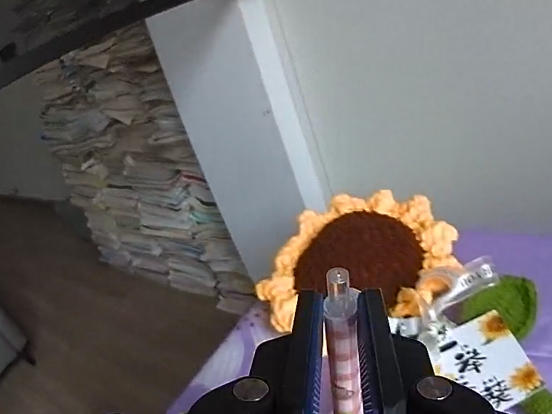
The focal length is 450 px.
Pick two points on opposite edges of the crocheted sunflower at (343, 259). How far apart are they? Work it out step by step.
Real size ≈ 19.0 cm
Opposite edges: (275, 268), (452, 245)
Size in the image = √((452 − 275)² + (268 − 245)²) = 178 px
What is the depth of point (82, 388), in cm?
108.7
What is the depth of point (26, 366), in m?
1.19
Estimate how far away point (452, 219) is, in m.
0.78
